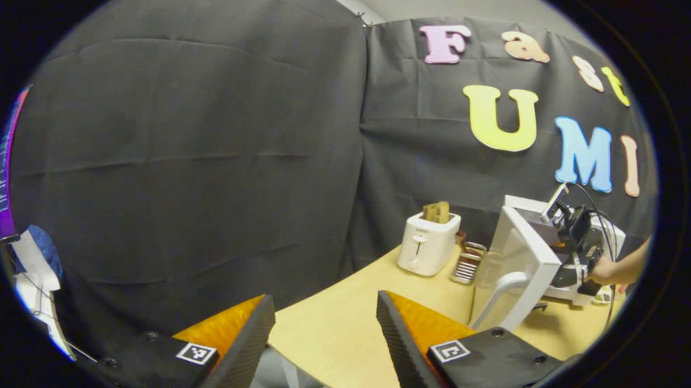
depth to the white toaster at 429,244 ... 57.4 cm
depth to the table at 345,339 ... 33.7 cm
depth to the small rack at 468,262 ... 54.1 cm
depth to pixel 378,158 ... 105.0 cm
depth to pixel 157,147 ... 41.4 cm
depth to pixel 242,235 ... 65.5 cm
